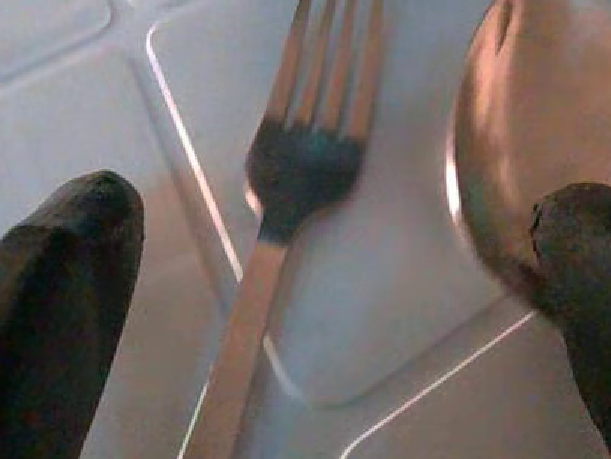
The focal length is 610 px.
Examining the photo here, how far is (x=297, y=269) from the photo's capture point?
0.363ft

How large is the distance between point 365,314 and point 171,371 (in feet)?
0.11

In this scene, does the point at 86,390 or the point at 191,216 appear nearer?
the point at 86,390

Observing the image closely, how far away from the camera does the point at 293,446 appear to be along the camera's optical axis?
9.6 centimetres

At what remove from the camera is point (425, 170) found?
11.8 cm

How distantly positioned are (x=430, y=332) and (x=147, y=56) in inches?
3.49

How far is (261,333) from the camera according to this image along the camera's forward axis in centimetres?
10.4

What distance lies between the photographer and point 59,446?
0.240 ft

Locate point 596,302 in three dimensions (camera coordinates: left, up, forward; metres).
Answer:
(-0.038, -0.009, 0.081)

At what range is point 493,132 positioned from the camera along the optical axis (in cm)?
11.5

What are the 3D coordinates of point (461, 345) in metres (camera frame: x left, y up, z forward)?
(-0.026, -0.019, 0.104)

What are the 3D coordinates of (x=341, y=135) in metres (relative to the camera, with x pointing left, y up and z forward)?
(-0.007, 0.019, 0.122)

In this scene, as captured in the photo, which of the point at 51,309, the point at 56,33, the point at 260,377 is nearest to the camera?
the point at 51,309

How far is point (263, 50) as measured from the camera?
13.6 centimetres

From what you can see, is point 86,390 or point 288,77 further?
point 288,77

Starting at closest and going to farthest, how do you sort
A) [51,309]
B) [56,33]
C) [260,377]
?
1. [51,309]
2. [260,377]
3. [56,33]

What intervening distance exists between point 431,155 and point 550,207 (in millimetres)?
30

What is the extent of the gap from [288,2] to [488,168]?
6.6cm

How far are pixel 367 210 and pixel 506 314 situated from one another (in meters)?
0.03

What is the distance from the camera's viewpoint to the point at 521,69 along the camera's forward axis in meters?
0.12

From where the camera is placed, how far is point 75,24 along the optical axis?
14.8 cm

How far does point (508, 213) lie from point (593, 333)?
1.29 inches

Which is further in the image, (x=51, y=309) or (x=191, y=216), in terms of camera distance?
(x=191, y=216)
